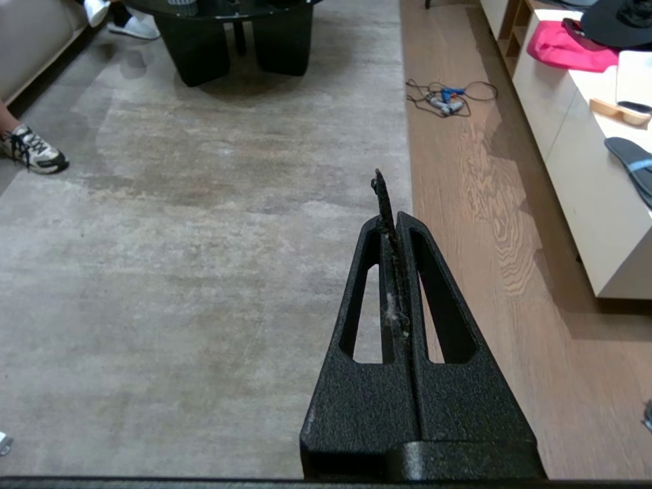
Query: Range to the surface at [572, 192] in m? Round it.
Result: 1.3 m
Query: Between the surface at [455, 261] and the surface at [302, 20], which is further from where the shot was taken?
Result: the surface at [302, 20]
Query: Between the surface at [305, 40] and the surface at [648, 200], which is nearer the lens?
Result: the surface at [648, 200]
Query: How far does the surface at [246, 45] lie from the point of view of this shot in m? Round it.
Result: 2.2 m
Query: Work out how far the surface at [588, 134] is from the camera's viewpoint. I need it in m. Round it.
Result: 1.2 m
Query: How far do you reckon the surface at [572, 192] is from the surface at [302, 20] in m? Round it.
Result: 1.3 m
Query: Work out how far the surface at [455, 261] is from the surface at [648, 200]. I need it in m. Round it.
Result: 0.5 m
